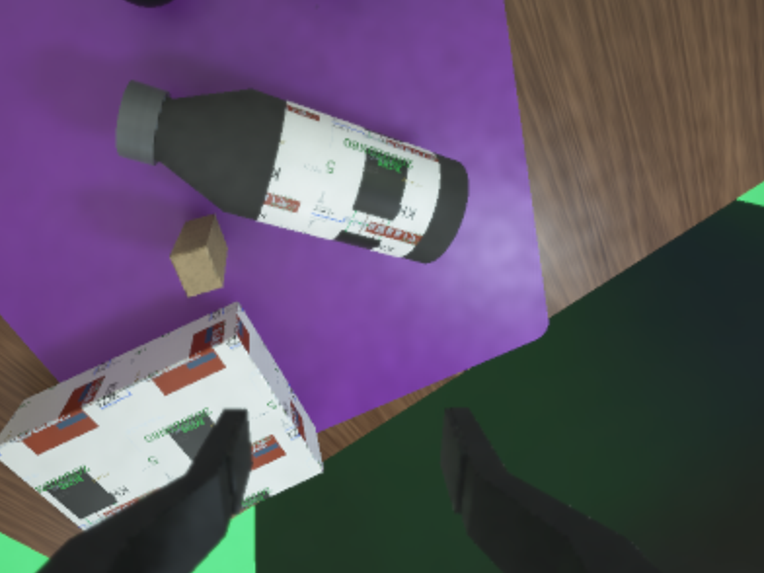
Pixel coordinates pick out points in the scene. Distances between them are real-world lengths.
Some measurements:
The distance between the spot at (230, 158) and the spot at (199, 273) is 5 centimetres.
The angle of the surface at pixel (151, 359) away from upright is 0 degrees.
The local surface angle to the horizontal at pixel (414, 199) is 13 degrees.
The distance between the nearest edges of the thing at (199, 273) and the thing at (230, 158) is 1 centimetre.
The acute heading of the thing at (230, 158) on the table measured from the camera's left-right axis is 21 degrees.
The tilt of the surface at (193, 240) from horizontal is 89 degrees.
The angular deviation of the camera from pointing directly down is 30 degrees.
